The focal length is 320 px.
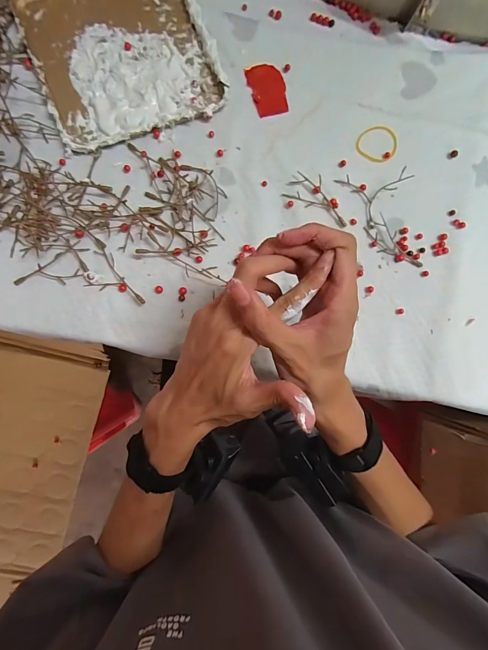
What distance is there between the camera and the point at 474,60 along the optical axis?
1.317ft

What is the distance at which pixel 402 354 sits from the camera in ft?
1.253

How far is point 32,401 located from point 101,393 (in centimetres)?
11.3

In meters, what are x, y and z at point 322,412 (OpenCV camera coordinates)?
(0.063, 0.070, 0.256)

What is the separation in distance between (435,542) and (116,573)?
29.8cm

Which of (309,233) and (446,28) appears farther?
(446,28)

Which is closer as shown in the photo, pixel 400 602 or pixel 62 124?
pixel 400 602

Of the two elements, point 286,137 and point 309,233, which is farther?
point 286,137

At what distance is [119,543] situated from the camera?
302 mm

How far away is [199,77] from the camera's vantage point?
371mm

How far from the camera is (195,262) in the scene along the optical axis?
36.0 cm

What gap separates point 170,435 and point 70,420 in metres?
0.428

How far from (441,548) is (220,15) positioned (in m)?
0.612

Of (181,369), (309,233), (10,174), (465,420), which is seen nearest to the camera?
(309,233)

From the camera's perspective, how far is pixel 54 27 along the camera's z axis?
0.360 m

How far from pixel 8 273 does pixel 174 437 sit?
0.250m

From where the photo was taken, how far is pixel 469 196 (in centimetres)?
40.3

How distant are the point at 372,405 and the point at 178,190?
1.842 feet

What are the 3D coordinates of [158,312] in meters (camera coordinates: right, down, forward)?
(-0.095, -0.014, 0.355)

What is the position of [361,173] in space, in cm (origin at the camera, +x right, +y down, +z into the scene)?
(14.1, -18.3, 38.9)

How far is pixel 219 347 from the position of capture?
0.224 metres

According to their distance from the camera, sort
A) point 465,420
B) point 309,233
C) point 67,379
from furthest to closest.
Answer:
1. point 67,379
2. point 465,420
3. point 309,233

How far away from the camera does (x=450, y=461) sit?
504 mm
